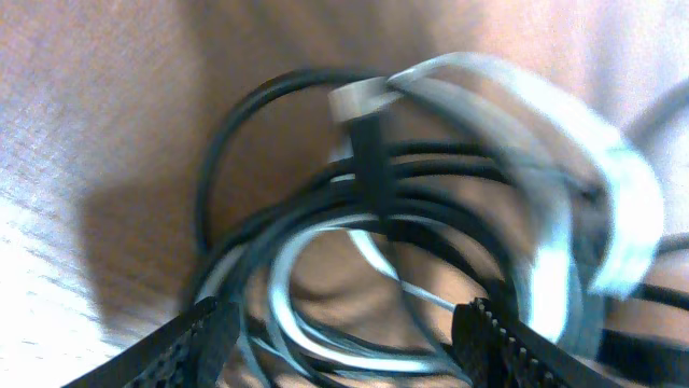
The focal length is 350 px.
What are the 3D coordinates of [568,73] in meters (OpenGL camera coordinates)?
(0.143, 0.078, -0.223)

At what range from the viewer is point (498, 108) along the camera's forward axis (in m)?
0.19

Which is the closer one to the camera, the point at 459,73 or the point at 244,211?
the point at 244,211

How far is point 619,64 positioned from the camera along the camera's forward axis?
259mm

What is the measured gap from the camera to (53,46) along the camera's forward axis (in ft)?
0.29

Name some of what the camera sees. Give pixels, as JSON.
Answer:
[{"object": "white cable", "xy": [632, 205]}]

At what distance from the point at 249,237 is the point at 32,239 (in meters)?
0.06

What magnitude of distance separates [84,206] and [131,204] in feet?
0.04

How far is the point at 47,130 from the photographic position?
0.299ft

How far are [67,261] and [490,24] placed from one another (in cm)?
20.2

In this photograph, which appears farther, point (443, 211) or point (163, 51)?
point (443, 211)

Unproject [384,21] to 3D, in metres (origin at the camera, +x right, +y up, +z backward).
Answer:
(0.016, 0.072, -0.143)

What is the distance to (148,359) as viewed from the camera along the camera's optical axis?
6.1 cm

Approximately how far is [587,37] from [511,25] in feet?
0.27

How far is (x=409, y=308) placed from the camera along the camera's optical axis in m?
0.17

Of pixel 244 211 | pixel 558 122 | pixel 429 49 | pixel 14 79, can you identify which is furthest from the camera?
pixel 558 122

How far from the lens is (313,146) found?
0.13 metres

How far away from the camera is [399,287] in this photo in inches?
6.52
